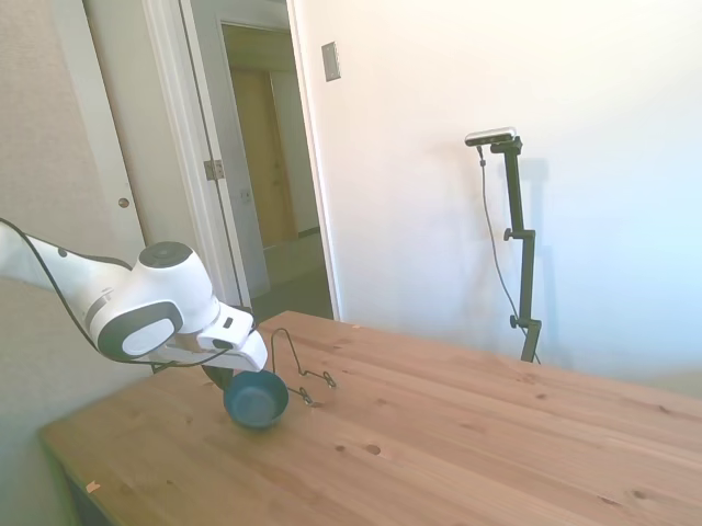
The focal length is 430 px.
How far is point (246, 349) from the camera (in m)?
0.698
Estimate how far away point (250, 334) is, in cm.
71.6
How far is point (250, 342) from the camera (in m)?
0.709
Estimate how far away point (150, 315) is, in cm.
58.3
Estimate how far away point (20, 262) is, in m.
0.541
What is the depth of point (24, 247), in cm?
53.3
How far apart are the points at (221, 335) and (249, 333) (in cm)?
5.3
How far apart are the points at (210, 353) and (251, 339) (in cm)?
8.4
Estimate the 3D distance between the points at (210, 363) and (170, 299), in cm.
19.4
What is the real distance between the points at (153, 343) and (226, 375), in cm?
21.4
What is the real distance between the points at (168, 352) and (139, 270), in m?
0.230
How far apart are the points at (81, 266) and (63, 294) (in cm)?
4.6
